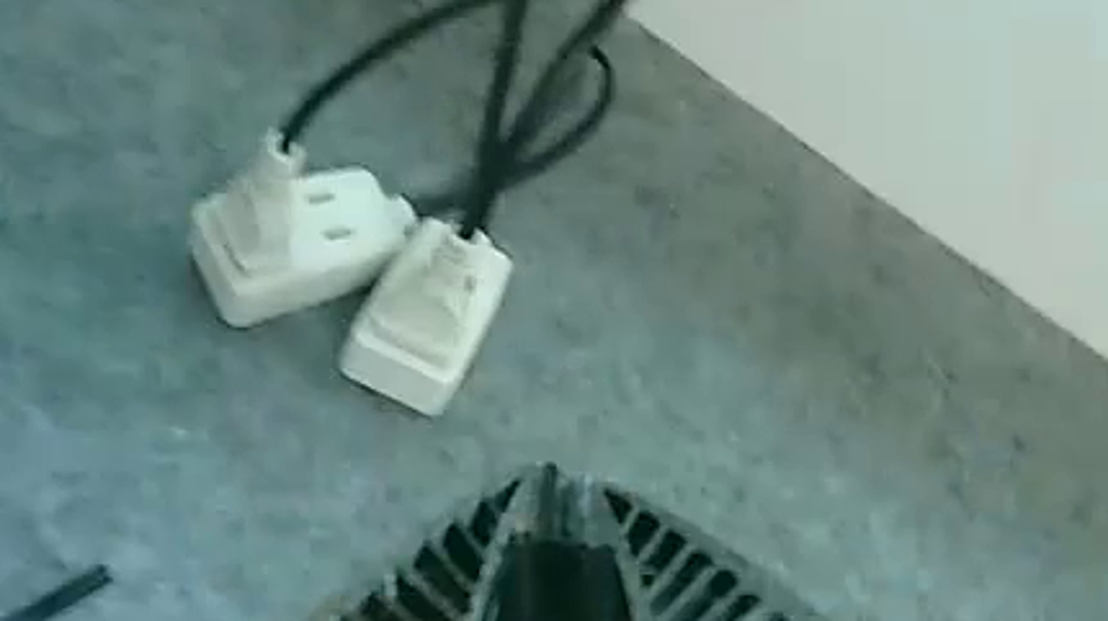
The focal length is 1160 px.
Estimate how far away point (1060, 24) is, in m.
0.350
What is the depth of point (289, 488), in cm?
28.9
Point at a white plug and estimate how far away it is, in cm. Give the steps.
Pixel: (418, 331)
Edge pixels: (386, 396), (463, 241)
Apparent size = sqrt((463 - 386)**2 + (396 - 241)**2) = 173 px
Physical size ~ 4.6 cm
Depth = focal length * physical size / apparent size = 1160 * 4.6 / 173 = 30.8 cm
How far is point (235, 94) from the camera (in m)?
0.346
